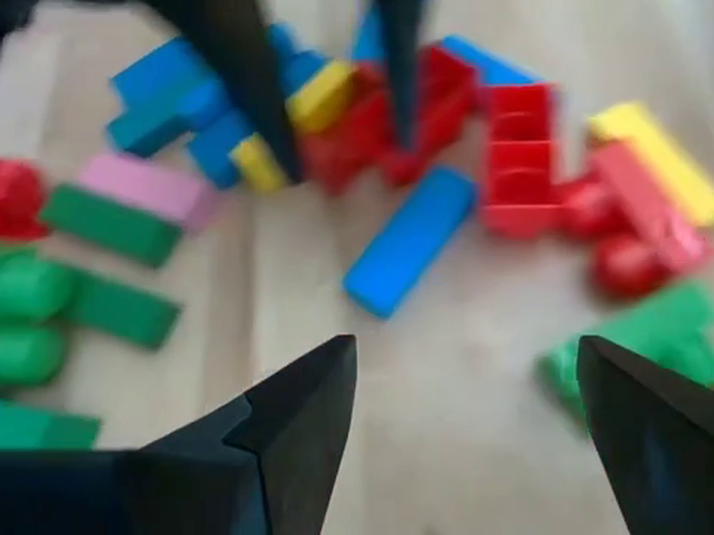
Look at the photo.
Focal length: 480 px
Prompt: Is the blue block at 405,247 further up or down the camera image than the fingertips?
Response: The blue block at 405,247 is further up in the camera image.

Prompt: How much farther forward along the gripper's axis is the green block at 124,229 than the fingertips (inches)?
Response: About 5.5 inches.

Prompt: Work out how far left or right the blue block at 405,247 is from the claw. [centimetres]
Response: Something like 1.8 centimetres left.

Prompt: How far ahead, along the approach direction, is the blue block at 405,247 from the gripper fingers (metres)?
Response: Looks like 0.116 metres.

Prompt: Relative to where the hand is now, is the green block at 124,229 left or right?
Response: Left!

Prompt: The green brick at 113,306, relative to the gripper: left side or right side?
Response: Hmm, left.

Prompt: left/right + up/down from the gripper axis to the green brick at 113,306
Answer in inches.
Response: Go 6.2 inches left and 1.6 inches down.

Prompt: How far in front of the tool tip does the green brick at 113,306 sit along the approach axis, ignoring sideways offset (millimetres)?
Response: Estimated 111 millimetres.

